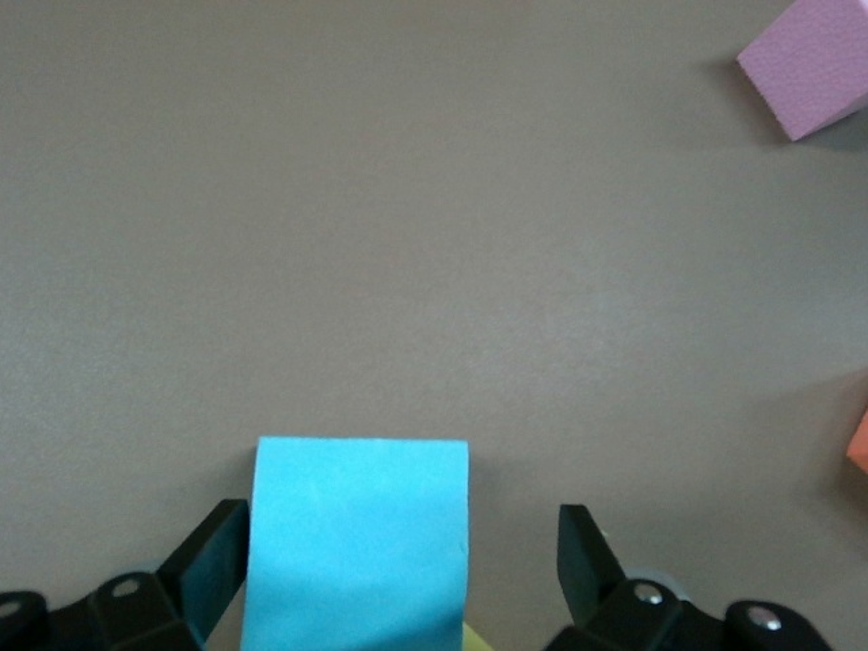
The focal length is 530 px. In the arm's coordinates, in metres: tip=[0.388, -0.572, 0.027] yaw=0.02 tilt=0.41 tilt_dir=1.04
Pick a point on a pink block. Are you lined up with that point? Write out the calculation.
Pink block: pixel (806, 64)
Spot straight below the gripper: (405, 530)
Error right in the picture ≈ 0.211 m
Error up in the picture ≈ 0.219 m
Picture right, in the arm's axes = (cos(yaw), sin(yaw)) = (cos(0.02), sin(0.02)) = (1.000, 0.020)
Picture up, in the arm's axes = (-sin(yaw), cos(yaw)) = (-0.020, 1.000)
Move = error right × picture right + error up × picture up = 0.211 × (1.000, 0.020) + 0.219 × (-0.020, 1.000) = (0.207, 0.223) m
Goal = tip + move = (0.388, -0.572) + (0.207, 0.223) = (0.595, -0.349) m
Length of the move = √(0.207² + 0.223²) = 0.304 m
Lined up (within 0.02 m)? 0.304 ≥ 0.02, so no
